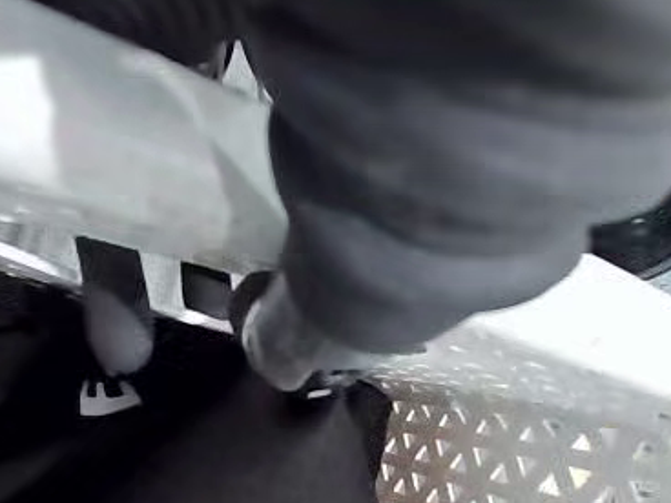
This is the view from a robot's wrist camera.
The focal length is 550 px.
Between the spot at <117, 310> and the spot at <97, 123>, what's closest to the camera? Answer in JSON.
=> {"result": "spot at <97, 123>"}
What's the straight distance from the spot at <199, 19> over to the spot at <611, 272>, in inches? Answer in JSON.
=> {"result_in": 3.9}
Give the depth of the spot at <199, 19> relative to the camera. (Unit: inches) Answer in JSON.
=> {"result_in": 2.6}
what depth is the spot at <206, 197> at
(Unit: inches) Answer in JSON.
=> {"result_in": 3.3}
